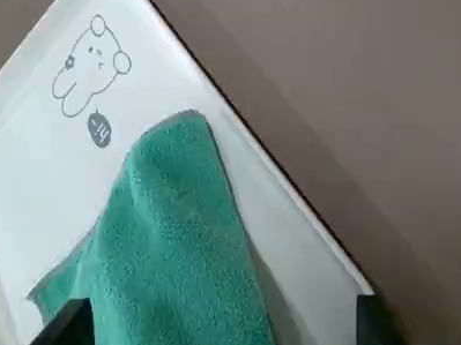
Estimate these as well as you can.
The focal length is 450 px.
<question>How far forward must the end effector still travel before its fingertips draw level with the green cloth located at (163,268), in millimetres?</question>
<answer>35 mm</answer>
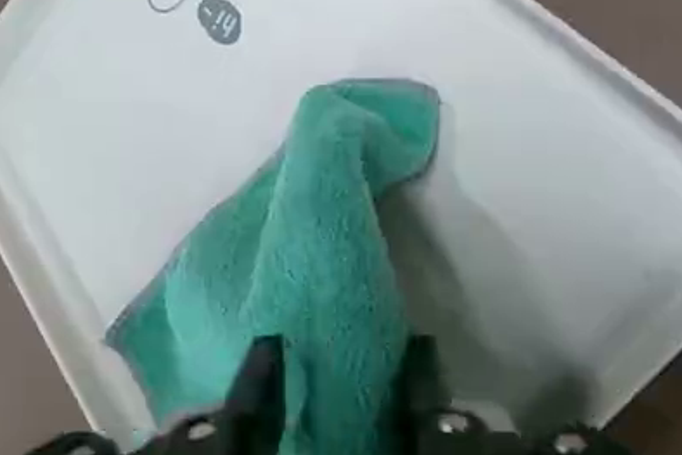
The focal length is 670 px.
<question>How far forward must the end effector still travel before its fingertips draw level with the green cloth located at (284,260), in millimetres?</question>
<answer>7 mm</answer>
